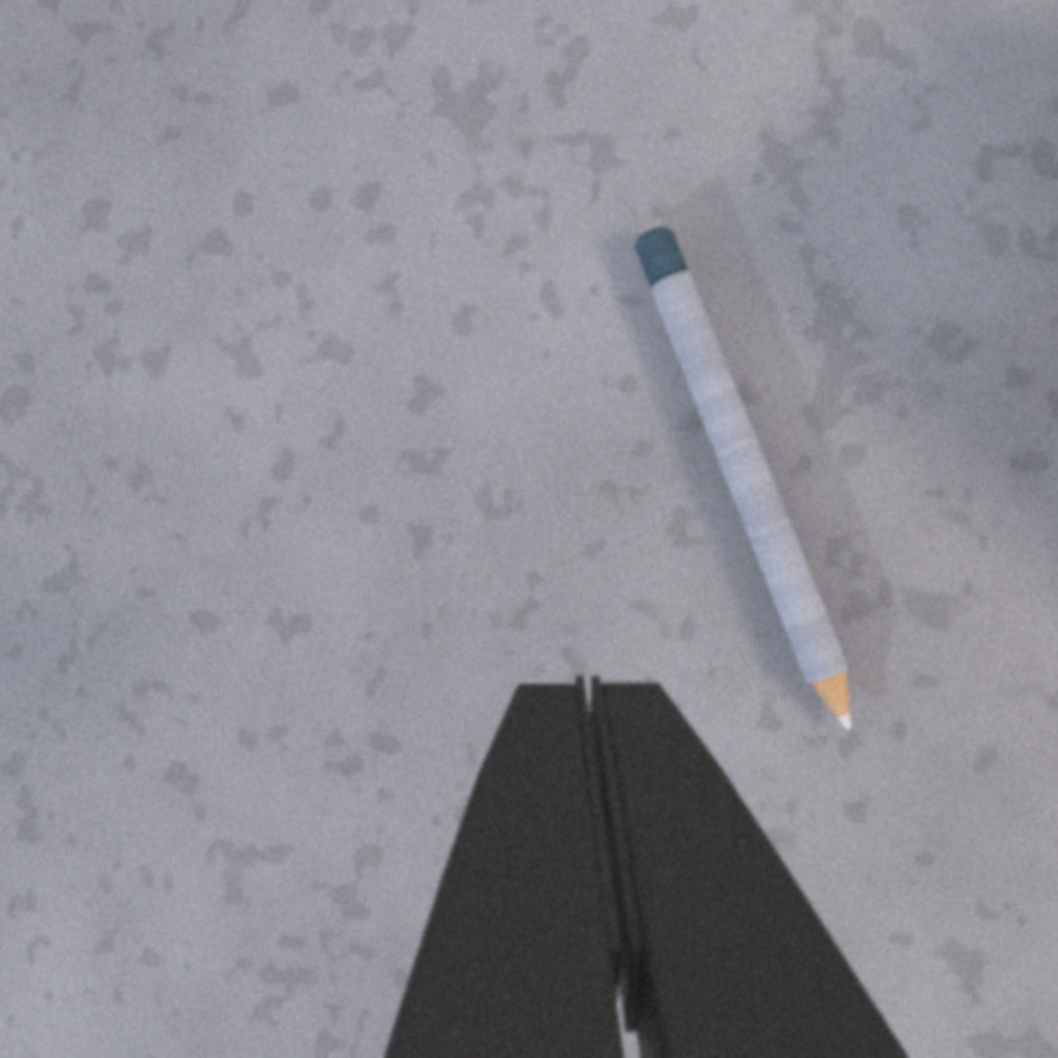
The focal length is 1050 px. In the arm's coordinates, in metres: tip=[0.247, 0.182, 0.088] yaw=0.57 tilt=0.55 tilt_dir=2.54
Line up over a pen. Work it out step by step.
Pen: pixel (746, 468)
Spot straight below the gripper: (645, 649)
Gap right in the picture ≈ 0.018 m
Gap up in the picture ≈ 0.030 m
Picture right, in the arm's axes = (cos(yaw), sin(yaw)) = (cos(0.57), sin(0.57)) = (0.842, 0.540)
Picture up, in the arm's axes = (-sin(yaw), cos(yaw)) = (-0.540, 0.842)
Move = gap right × picture right + gap up × picture up = 0.018 × (0.842, 0.540) + 0.030 × (-0.540, 0.842) = (-0.001, 0.035) m
Goal = tip + move = (0.247, 0.182) + (-0.001, 0.035) = (0.246, 0.217) m
Distance to move = √((-0.001)² + 0.035²) = 0.035 m
Lined up already (within 0.02 m)? 0.035 ≥ 0.02, so no
